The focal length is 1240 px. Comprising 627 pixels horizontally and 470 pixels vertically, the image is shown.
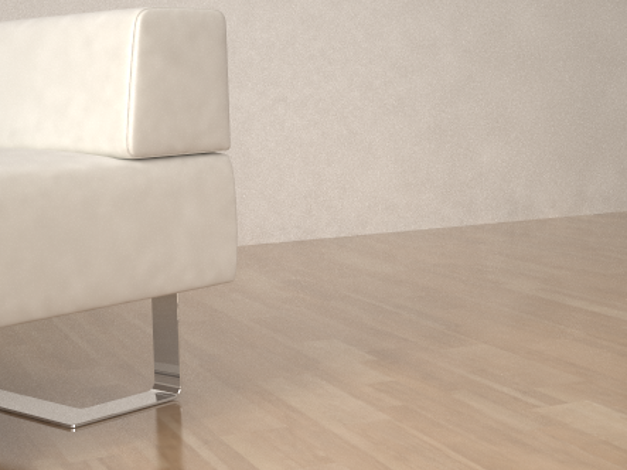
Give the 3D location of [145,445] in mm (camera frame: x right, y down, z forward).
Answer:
(-220, 273, 1675)

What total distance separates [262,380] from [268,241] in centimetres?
170

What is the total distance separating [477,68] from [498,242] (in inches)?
26.5

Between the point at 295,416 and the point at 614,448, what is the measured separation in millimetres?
452

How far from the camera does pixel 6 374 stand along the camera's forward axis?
83.5 inches

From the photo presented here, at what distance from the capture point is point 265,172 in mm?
3660

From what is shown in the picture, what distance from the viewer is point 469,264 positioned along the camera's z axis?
3.13 meters

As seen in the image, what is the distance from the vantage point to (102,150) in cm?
167

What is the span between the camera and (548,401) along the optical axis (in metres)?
1.80

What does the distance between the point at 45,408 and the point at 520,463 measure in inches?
28.6

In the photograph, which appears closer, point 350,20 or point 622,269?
point 622,269

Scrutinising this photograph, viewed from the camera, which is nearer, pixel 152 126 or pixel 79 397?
pixel 152 126

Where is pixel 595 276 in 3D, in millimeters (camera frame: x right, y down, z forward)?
(648, 94, 2858)

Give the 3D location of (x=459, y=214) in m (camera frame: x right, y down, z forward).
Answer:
(0.46, -0.07, 3.92)

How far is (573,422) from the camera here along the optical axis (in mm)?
1690

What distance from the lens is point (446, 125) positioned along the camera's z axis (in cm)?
387

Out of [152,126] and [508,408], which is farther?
[508,408]

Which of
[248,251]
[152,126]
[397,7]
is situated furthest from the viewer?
[397,7]

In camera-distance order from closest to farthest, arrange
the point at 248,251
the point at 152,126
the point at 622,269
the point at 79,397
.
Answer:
the point at 152,126
the point at 79,397
the point at 622,269
the point at 248,251

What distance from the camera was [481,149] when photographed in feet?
12.9

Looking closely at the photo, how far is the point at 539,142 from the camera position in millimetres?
4004

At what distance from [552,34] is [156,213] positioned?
259cm

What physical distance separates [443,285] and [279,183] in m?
0.98
